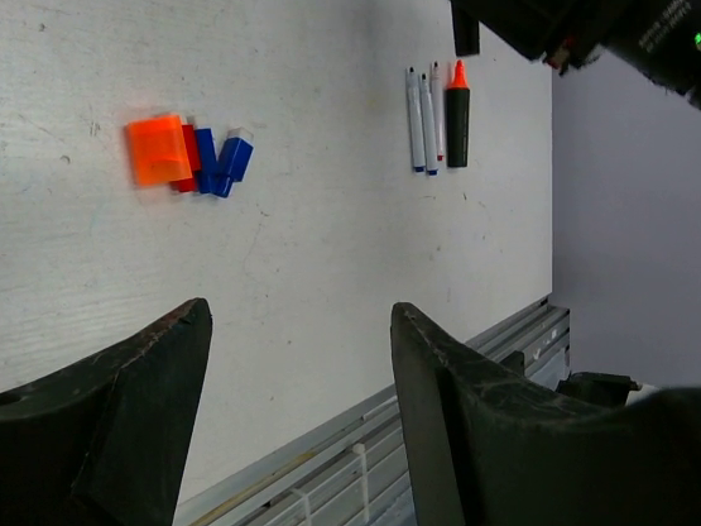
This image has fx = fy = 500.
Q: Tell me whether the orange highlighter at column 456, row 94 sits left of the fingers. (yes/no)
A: no
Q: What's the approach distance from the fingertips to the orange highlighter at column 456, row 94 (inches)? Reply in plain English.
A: For the fingertips to be even with the orange highlighter at column 456, row 94, the arm must advance 12.7 inches.
